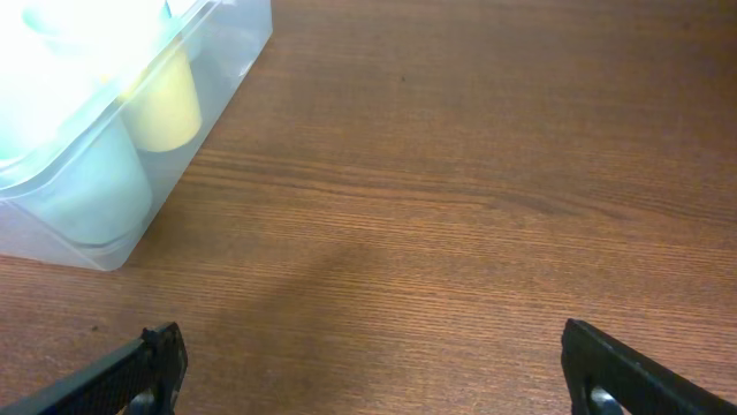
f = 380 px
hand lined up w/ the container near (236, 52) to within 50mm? No.
